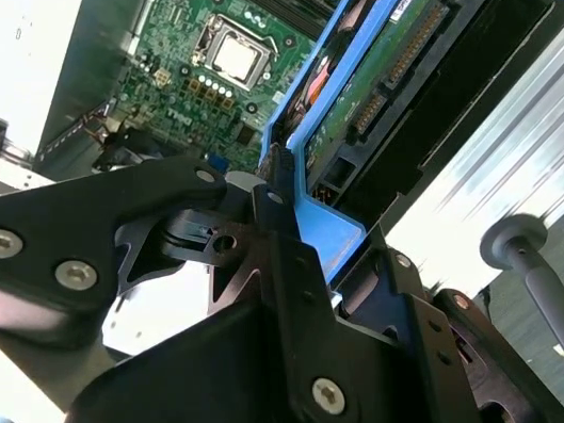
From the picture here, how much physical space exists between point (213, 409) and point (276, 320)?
19 millimetres

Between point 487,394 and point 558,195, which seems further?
point 558,195

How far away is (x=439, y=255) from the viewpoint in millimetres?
544

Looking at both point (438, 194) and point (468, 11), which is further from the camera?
point (438, 194)

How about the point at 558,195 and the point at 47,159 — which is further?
the point at 558,195

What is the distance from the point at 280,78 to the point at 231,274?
34.1 centimetres

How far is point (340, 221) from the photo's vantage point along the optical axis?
0.429 feet

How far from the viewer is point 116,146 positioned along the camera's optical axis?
1.213 feet

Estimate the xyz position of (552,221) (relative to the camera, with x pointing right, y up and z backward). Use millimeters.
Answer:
(336, -12, -517)

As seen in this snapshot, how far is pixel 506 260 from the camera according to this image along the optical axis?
0.529 m

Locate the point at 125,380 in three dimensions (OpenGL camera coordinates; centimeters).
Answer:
(-2.3, -2.5, -6.1)

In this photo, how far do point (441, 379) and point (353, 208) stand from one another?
0.226 ft

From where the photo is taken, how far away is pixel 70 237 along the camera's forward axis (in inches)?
2.95

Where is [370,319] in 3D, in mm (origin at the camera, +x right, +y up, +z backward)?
(25, -30, -117)

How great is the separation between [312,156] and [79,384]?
10.7 centimetres

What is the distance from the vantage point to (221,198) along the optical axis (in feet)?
0.372

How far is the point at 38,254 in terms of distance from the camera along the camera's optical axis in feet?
0.226

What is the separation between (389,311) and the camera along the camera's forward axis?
10.8 centimetres

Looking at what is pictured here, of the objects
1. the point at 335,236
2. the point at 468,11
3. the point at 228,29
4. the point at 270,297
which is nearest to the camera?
the point at 270,297

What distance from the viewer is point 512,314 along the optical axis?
169.9cm

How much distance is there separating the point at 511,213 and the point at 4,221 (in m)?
0.549

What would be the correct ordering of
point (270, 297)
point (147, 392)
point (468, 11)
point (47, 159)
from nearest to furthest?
1. point (147, 392)
2. point (270, 297)
3. point (468, 11)
4. point (47, 159)
